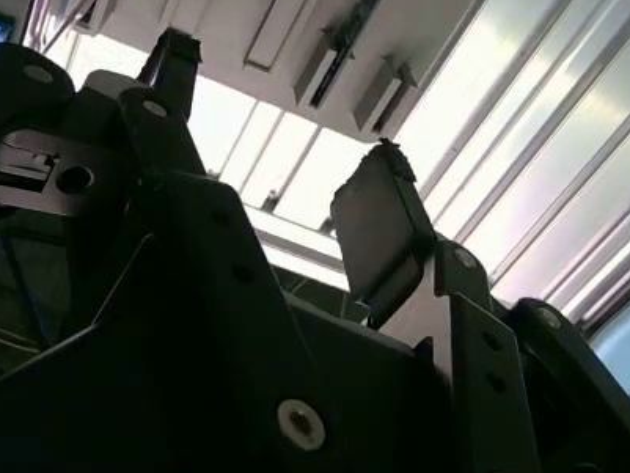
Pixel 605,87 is 0.0 cm above the table.
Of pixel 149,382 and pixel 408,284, pixel 149,382 is higher.
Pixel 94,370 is 26.6 cm above the table.
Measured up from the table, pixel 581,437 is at 25.2 cm.
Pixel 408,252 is 21.6 cm above the table.
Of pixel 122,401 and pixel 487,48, pixel 122,401 is higher.
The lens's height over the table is 31.2 cm.
